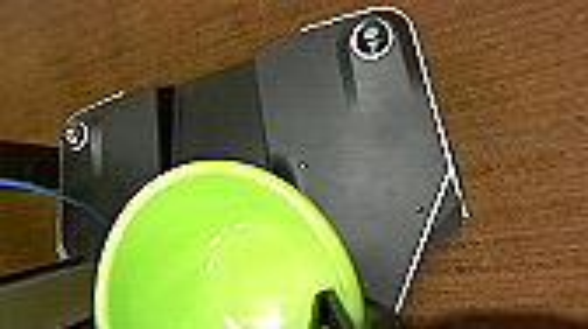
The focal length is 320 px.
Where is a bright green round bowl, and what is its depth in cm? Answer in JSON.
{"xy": [222, 253], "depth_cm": 16.7}
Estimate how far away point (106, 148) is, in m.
0.573
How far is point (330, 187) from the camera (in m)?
0.417
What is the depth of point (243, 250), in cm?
16.4
